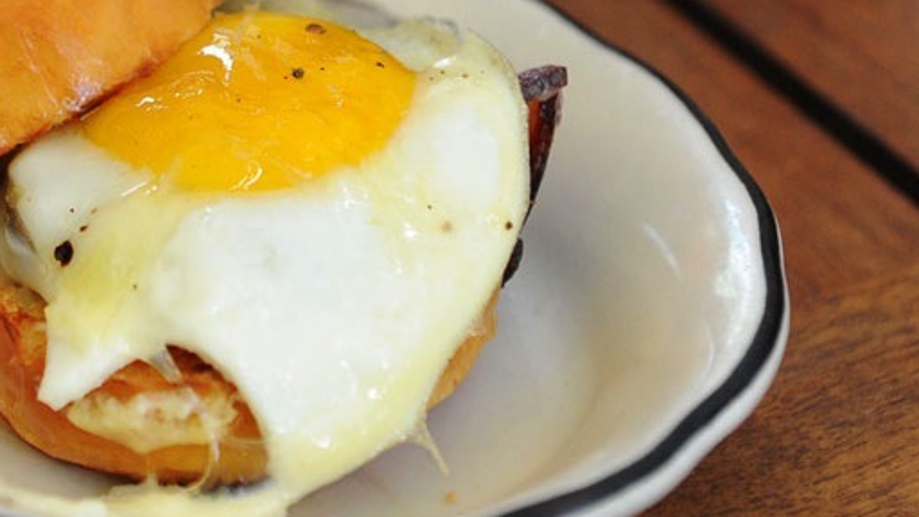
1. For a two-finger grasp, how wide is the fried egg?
3.9 in
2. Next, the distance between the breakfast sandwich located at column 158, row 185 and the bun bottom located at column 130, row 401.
1.5 in
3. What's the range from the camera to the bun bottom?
21.4 in
